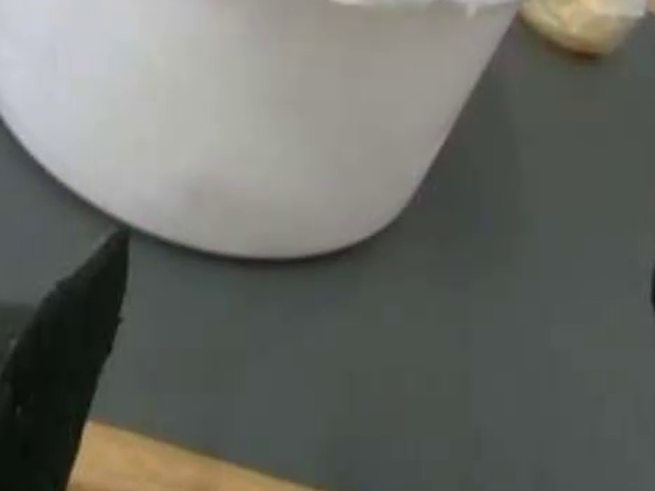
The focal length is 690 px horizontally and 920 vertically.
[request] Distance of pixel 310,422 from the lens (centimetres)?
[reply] 20.5
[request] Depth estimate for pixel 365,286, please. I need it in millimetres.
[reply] 247
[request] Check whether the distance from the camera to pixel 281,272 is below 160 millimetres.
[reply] No
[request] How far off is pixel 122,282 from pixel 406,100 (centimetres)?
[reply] 10.7
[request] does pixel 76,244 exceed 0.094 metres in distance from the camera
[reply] Yes
